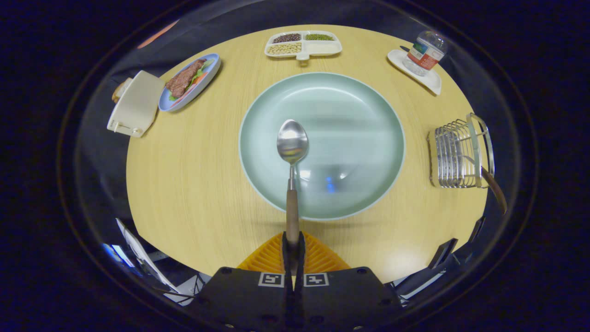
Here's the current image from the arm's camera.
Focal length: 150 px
The distance from the camera to the round wooden table at pixel x=184, y=184 exceeds that to the spoon at pixel x=292, y=151 by 28 mm.
The image puts pixel x=351, y=70 at a depth of 194 mm.
Of pixel x=313, y=180 and pixel x=215, y=114, the lower depth value goes to pixel x=313, y=180.
Looking at the large pale green plate at pixel x=364, y=115 and pixel x=368, y=204, the one further back is the large pale green plate at pixel x=364, y=115.
Relative to the camera, pixel x=256, y=88 sits at a depth of 206 mm.
Weighing pixel x=180, y=167 against pixel x=329, y=81 for camera distance, the nearer is pixel x=329, y=81.
The 3D distance between pixel x=329, y=81 and the round wooden table at pixel x=184, y=184 comes to 301 mm.
